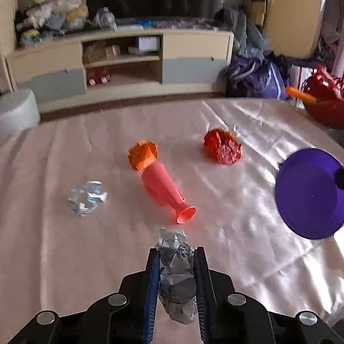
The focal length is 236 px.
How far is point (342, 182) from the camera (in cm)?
16.7
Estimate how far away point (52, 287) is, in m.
0.22
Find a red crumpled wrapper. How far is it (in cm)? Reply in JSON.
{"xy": [222, 147], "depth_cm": 37.8}
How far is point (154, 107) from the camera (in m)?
0.52
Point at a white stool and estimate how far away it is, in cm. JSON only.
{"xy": [12, 113], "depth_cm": 87.7}
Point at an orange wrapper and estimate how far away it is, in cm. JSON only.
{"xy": [142, 152], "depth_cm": 35.7}
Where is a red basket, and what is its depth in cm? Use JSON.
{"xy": [335, 101], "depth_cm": 45.8}
